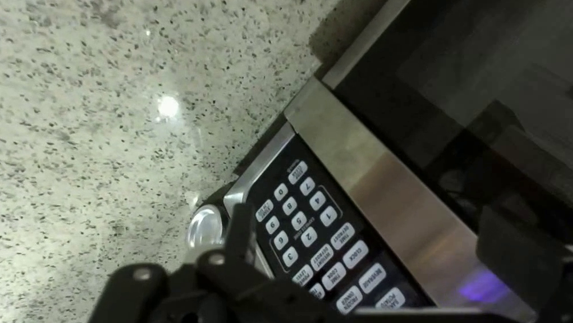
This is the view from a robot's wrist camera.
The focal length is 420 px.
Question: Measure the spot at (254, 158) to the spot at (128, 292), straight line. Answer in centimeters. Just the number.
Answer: 27.4

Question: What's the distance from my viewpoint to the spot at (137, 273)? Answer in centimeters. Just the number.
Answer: 10.4

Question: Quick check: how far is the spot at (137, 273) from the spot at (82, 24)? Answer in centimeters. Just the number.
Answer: 20.0

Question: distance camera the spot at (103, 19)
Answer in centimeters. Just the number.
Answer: 25.4

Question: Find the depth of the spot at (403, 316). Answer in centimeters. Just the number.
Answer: 9.5

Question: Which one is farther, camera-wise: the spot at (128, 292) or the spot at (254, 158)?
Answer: spot at (254, 158)

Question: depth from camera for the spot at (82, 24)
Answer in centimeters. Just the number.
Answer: 25.2

